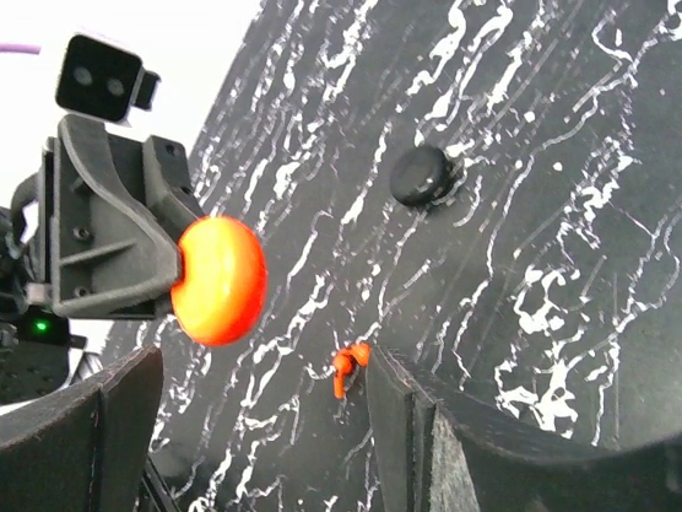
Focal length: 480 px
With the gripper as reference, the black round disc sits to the right.
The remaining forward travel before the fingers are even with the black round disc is 0.222 m.
